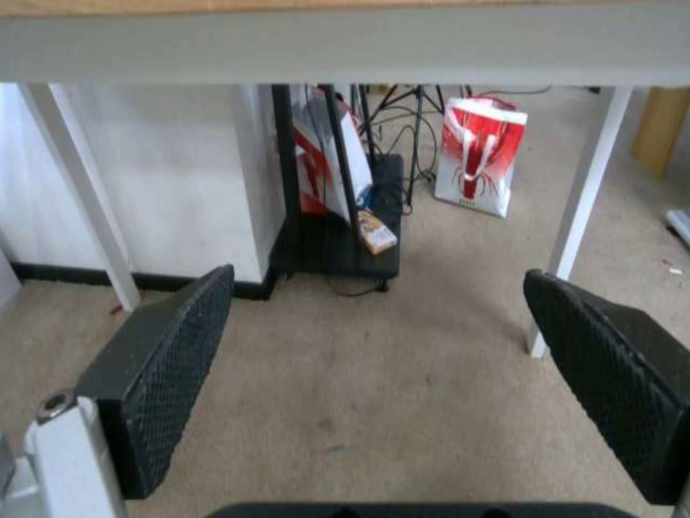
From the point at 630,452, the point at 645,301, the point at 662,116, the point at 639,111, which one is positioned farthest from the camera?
the point at 639,111

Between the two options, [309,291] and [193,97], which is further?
[309,291]

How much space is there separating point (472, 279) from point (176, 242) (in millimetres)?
923

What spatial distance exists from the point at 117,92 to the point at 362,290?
765 millimetres

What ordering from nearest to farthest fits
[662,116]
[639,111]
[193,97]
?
[193,97]
[662,116]
[639,111]

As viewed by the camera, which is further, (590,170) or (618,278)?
(618,278)

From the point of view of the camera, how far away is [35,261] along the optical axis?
1.18m

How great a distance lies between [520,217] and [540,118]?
95.8 centimetres

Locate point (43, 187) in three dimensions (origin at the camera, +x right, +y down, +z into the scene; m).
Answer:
(-0.886, -0.158, 1.035)

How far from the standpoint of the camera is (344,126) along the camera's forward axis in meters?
1.06

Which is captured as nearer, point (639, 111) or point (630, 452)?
point (630, 452)

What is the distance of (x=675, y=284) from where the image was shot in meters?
1.08

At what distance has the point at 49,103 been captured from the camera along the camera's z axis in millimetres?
817

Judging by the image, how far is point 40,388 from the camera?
91.4 cm

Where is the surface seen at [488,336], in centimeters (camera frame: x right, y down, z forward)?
(40.1, 16.2, 97.5)

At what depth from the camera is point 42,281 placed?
1.21 metres

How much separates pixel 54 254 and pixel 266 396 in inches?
33.42

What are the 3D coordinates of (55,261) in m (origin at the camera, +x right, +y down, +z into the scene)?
(-0.959, 0.006, 1.167)

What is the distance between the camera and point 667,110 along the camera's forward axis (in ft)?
4.96

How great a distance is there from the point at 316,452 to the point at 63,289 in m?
0.99

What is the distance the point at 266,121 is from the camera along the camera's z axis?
1.06 metres

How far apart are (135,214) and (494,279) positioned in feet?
3.62

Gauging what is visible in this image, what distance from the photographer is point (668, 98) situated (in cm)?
150.1
